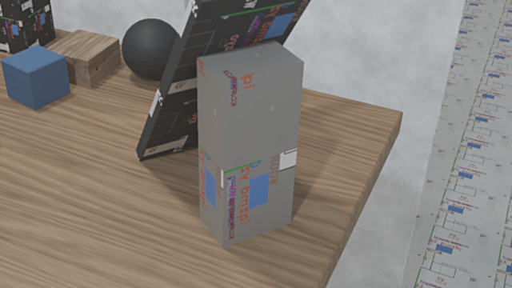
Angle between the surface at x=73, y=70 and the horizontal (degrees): 90
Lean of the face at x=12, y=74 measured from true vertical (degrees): 0
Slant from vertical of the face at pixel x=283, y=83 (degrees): 0
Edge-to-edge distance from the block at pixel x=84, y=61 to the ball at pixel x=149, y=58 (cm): 1.3
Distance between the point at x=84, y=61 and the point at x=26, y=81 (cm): 6.7
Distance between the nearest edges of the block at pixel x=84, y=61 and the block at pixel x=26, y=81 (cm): 0.8
